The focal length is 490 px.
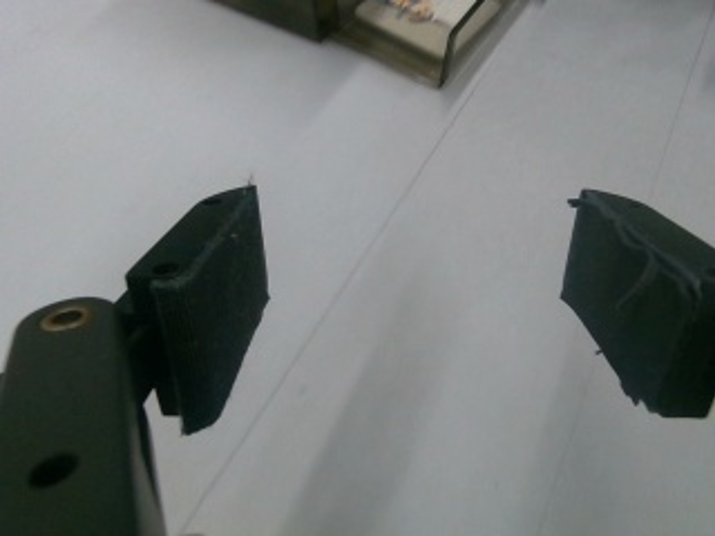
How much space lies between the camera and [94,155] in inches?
8.74

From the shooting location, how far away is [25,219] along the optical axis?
0.675 ft

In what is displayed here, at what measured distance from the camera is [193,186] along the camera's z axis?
20.9cm

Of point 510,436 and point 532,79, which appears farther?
point 532,79

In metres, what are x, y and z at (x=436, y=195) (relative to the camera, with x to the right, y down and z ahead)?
(0.034, -0.030, 0.203)

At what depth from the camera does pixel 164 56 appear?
255 millimetres

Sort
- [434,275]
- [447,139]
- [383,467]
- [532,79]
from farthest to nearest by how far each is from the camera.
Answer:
[532,79] → [447,139] → [434,275] → [383,467]

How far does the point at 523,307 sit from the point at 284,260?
92 millimetres

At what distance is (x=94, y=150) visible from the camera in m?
0.223

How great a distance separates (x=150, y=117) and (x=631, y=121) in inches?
8.96

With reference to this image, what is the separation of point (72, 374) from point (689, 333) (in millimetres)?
89

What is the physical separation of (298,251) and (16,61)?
193mm

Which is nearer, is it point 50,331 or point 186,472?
point 50,331

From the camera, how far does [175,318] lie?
77mm

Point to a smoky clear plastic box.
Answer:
[403, 34]

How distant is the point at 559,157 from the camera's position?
0.698 ft

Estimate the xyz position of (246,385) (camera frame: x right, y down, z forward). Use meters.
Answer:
(-0.037, 0.040, 0.166)

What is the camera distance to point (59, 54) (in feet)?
0.851
